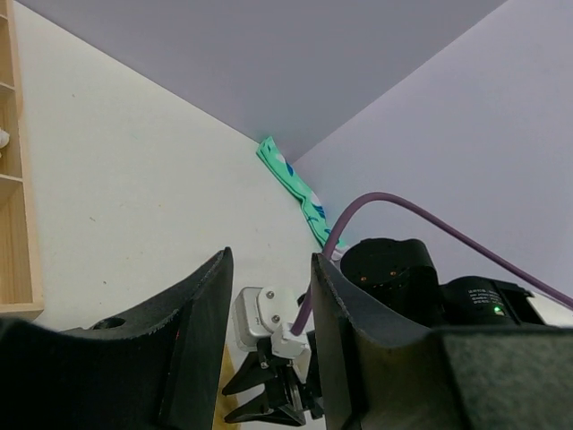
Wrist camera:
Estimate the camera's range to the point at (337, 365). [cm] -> Around 7.4 cm.
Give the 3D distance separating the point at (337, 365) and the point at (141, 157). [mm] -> Looks like 493 mm.
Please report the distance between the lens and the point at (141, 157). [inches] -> Somewhere near 19.7 in.
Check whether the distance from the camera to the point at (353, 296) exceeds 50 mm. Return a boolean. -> True
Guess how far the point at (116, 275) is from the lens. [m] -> Around 0.363 m.
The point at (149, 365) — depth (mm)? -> That's 60 mm.
